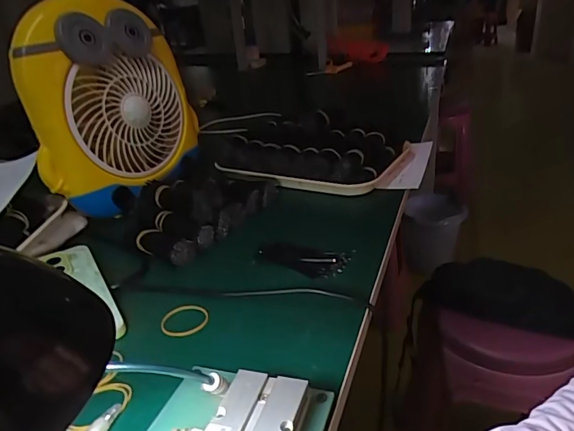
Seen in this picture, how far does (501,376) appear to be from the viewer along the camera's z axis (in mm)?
685

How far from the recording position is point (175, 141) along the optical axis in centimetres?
71.6

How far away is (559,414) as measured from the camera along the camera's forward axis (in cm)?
28.7

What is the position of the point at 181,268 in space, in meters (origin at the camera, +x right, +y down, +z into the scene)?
(-0.118, 0.060, 0.510)

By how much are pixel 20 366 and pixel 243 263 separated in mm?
351

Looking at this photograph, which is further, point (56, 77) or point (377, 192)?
point (377, 192)

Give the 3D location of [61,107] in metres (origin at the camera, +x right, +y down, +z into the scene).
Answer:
(-0.277, -0.134, 0.570)

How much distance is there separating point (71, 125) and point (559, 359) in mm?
779

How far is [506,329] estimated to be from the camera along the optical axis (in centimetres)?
69.0

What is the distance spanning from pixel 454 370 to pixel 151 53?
701 millimetres

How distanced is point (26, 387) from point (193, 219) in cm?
39.6

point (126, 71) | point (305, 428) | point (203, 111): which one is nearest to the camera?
point (305, 428)

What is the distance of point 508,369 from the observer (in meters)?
0.68

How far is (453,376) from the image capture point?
2.408 ft

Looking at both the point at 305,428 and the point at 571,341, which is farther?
the point at 571,341

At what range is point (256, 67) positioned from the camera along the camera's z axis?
1.77 m

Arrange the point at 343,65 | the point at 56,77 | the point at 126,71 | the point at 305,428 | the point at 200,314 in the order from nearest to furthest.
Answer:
the point at 305,428, the point at 200,314, the point at 56,77, the point at 126,71, the point at 343,65

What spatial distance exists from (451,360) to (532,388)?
0.13 m

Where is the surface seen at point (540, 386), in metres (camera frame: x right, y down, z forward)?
(0.403, 0.273, 0.671)

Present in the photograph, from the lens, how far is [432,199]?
162.2cm

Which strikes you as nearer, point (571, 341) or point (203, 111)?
point (571, 341)

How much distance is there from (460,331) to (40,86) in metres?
0.70

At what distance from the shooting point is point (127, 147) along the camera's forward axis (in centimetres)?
63.5
